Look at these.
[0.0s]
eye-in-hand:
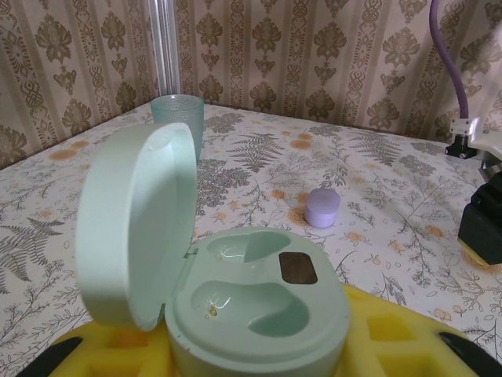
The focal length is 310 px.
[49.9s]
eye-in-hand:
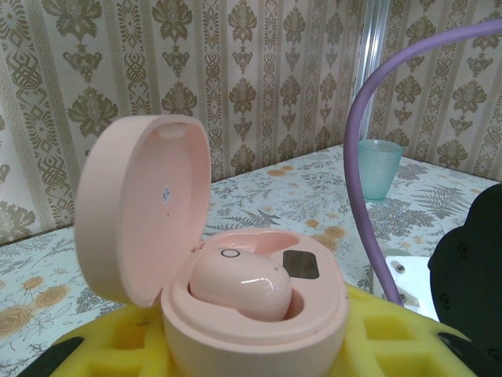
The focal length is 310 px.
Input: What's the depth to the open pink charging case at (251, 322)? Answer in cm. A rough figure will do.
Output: 5 centimeters
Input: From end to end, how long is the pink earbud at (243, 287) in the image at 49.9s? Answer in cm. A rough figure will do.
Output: 2 centimeters
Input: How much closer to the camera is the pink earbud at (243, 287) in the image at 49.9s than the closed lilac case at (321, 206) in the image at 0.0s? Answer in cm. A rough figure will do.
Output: 31 centimeters
